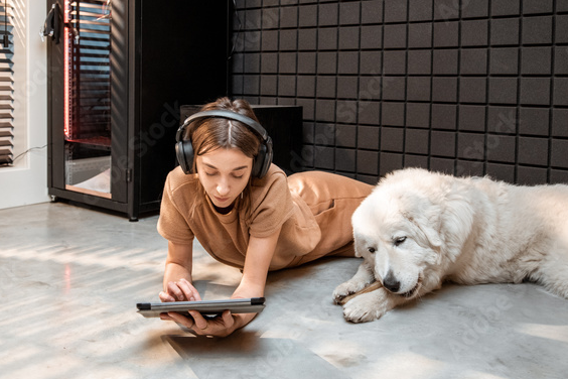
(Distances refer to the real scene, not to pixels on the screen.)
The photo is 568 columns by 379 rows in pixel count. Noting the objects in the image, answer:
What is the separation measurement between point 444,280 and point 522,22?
1.27m

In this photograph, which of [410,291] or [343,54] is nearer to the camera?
[410,291]

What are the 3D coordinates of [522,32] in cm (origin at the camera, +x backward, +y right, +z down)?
(-287, 106, -70)

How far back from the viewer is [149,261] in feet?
8.34

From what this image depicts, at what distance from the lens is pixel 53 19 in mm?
3471

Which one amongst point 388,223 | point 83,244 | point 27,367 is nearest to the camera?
point 27,367

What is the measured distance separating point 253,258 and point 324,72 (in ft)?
6.06

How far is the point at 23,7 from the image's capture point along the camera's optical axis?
3.49 meters

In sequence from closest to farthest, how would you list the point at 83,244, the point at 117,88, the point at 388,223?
the point at 388,223
the point at 83,244
the point at 117,88

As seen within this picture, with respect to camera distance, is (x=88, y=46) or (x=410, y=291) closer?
(x=410, y=291)

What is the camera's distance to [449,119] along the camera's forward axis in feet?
10.2

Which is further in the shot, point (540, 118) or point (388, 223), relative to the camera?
point (540, 118)

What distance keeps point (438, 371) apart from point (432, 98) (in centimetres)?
178

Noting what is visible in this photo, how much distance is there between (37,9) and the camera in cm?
354

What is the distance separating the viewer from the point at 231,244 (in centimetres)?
218

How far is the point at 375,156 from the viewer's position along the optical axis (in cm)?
334

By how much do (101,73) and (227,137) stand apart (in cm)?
200

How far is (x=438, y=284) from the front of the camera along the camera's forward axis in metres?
2.15

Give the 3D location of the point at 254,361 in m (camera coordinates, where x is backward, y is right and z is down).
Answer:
(-1.66, -0.08, 0.45)

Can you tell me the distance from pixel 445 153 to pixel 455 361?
62.1 inches

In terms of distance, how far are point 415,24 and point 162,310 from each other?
2196 millimetres

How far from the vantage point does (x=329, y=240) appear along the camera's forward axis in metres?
2.56

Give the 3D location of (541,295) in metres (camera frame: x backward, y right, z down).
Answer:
(-2.30, 0.89, 0.37)
